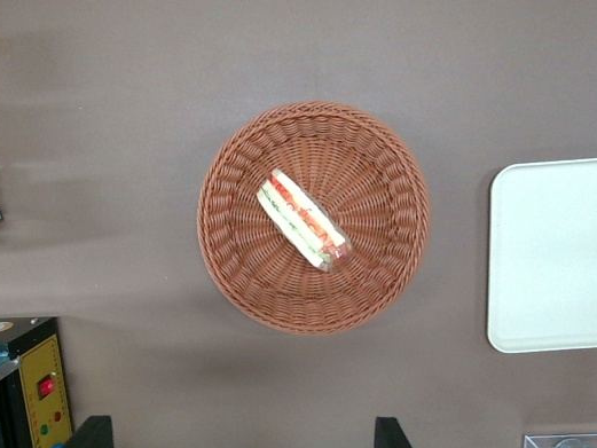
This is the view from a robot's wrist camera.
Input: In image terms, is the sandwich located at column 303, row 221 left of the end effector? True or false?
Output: false
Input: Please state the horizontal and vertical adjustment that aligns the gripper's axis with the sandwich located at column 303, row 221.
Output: The in-plane displacement from the gripper axis to the sandwich located at column 303, row 221 amounts to 1.6 inches right and 2.4 inches up.
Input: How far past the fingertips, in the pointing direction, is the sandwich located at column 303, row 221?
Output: Only counting the approach direction, the sandwich located at column 303, row 221 is forward of the fingertip plane by 14.4 inches.
